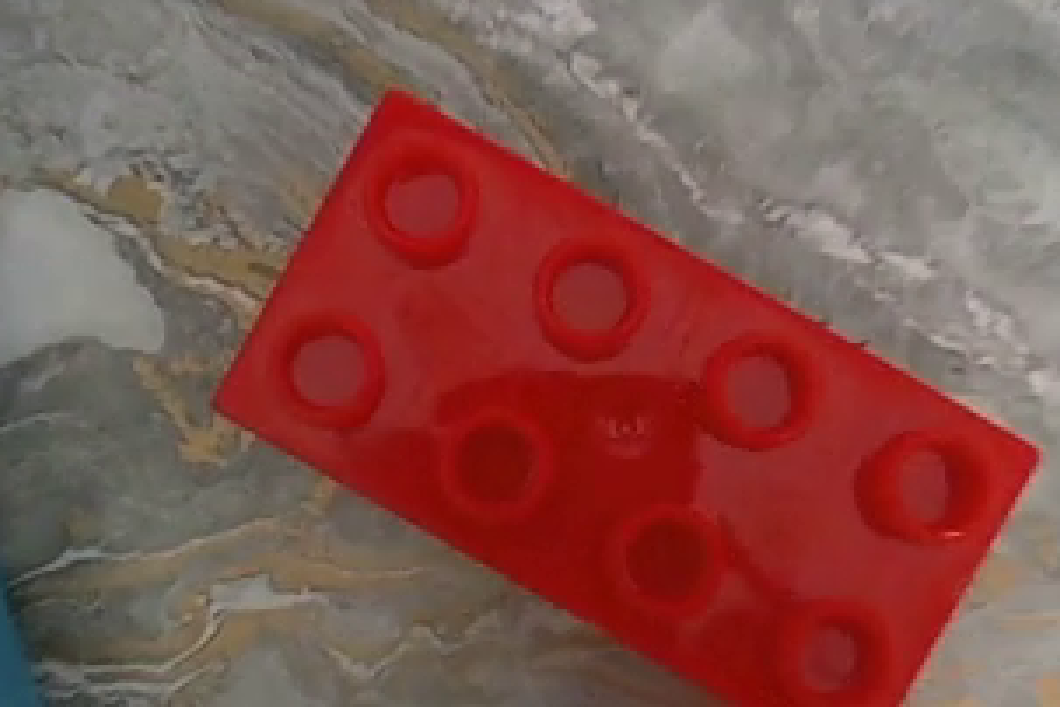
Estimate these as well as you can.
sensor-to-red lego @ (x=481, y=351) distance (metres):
0.115
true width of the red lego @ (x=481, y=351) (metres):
0.031
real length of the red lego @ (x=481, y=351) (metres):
0.063
